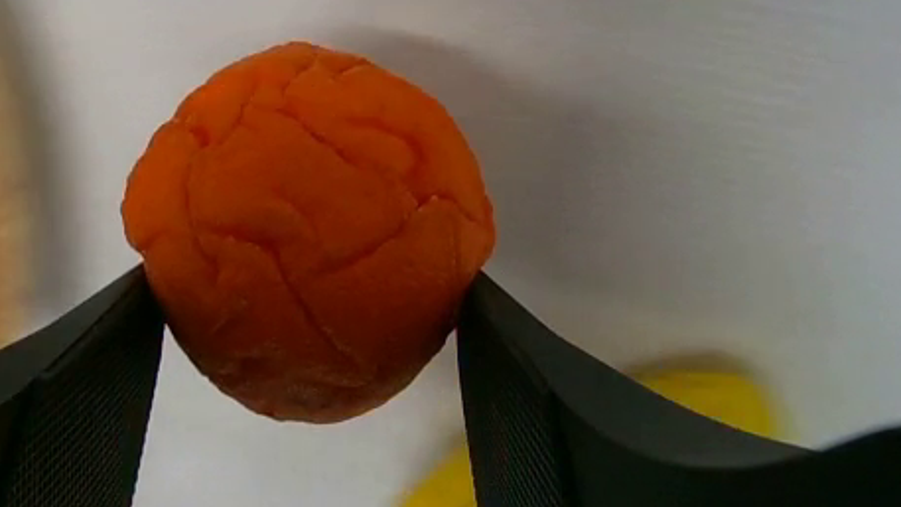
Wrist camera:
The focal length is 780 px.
[request] To keep the round orange plastic fruit located at x=310, y=210 in view, which half of the photo should you cover, the right or left?
[reply] right
[request] To push the round orange plastic fruit located at x=310, y=210 aside, should the gripper travel along the left or right part of the frame?
[reply] left
